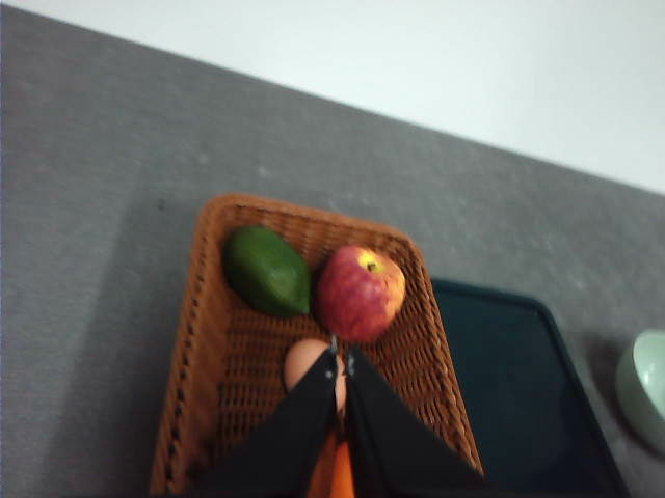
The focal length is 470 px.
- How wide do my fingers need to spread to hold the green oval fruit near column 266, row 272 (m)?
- 0.055 m.
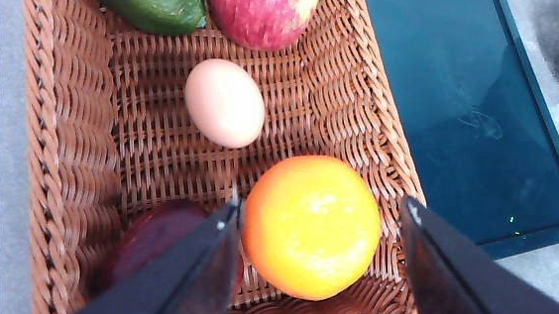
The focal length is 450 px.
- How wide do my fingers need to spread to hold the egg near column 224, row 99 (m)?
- 0.056 m.
